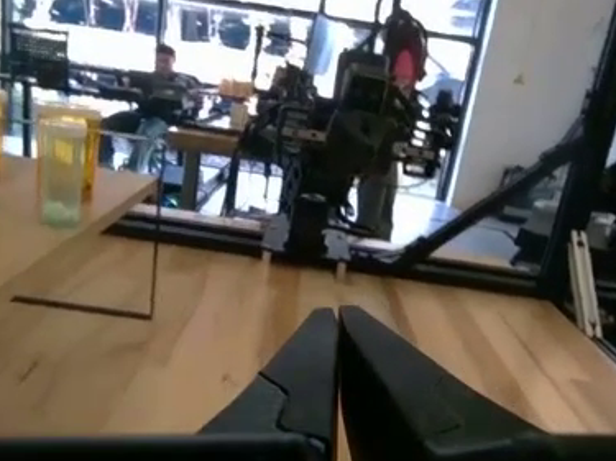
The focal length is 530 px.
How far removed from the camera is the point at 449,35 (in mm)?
4439

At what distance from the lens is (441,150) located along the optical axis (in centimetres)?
60.5

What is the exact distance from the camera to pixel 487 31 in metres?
4.40

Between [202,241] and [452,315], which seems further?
[202,241]

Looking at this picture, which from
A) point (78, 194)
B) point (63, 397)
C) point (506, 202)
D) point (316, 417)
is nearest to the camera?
point (316, 417)

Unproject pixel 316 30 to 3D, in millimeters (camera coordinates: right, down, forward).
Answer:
(56, -1485, 3968)

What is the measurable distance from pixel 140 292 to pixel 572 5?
4.79 meters

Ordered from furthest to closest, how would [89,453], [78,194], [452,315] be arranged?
1. [452,315]
2. [78,194]
3. [89,453]

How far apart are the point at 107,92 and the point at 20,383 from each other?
4.00 metres

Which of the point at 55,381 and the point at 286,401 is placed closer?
the point at 286,401

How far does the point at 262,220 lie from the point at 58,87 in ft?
12.29

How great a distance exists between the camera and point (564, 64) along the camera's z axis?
4428 mm

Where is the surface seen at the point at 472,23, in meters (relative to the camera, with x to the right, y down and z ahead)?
(1.333, -1.685, 4.400)

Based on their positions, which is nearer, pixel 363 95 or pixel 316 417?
pixel 316 417

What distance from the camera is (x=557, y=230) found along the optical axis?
0.77 m

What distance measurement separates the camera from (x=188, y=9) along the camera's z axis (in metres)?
3.92

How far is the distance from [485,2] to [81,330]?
4641 millimetres

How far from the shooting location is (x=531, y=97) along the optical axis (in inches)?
177.05

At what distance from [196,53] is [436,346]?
3.83 m

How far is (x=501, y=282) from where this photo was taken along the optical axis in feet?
2.57

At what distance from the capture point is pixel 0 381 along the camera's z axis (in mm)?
393

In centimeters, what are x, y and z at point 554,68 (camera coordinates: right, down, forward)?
(201.3, -133.1, 444.0)

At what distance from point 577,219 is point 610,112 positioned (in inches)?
5.79
